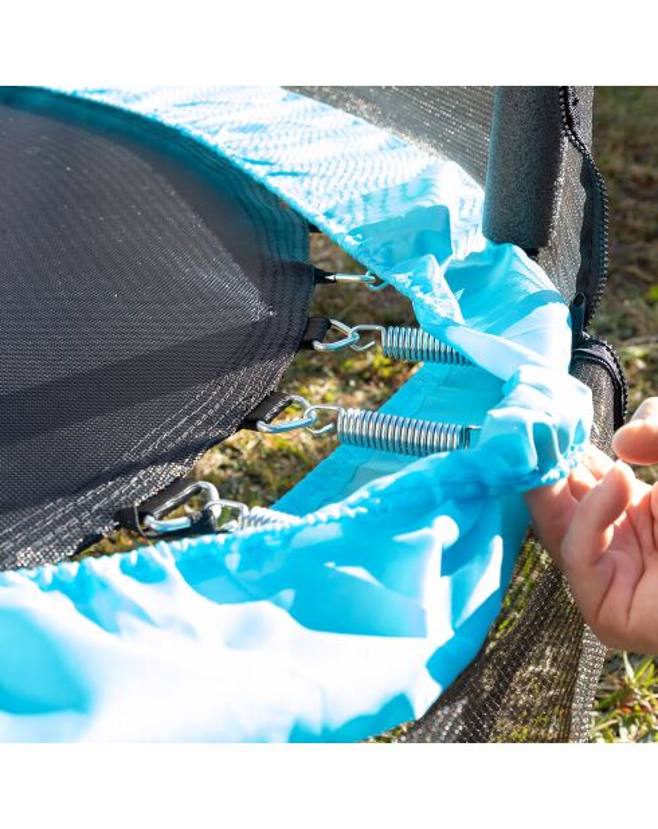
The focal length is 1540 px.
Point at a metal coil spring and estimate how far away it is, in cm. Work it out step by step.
Location: (399, 433)
Opposite edges: (336, 425), (469, 440)
Apparent size = √((469 − 336)² + (440 − 425)²) = 134 px
Real size ≈ 7.7 cm
Distance = focal length × real size ÷ apparent size = 1540 × 7.7 ÷ 134 = 88.5 cm
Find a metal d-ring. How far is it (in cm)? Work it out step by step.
Location: (185, 519)
Opposite edges: (149, 531), (218, 494)
Apparent size = √((218 − 149)² + (531 − 494)²) = 78 px
Real size ≈ 4.3 cm
Distance = focal length × real size ÷ apparent size = 1540 × 4.3 ÷ 78 = 84.9 cm
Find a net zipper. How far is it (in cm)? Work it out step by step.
Location: (591, 260)
Opposite edges: (572, 86), (615, 427)
Apparent size = √((615 − 572)² + (427 − 86)²) = 344 px
Real size ≈ 22.5 cm
Distance = focal length × real size ÷ apparent size = 1540 × 22.5 ÷ 344 = 100.7 cm
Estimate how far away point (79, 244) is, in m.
1.109
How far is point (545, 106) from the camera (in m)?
1.023
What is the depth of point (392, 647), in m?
0.727
